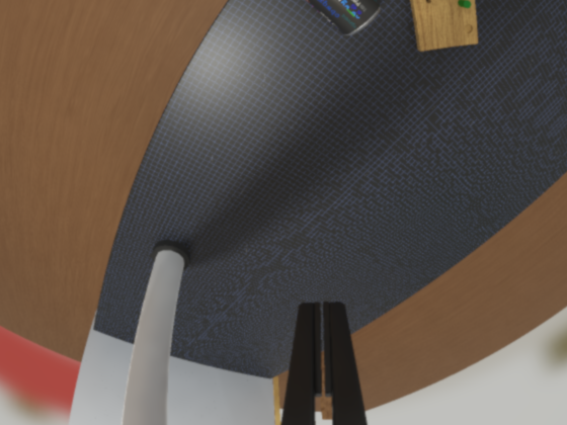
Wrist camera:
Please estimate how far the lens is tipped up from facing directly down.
about 41 deg
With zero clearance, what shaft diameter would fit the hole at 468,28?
about 16 mm
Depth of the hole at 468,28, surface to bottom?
about 5 mm
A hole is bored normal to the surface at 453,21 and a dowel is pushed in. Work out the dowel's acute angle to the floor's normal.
about 0 deg
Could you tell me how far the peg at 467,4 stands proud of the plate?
about 17 mm
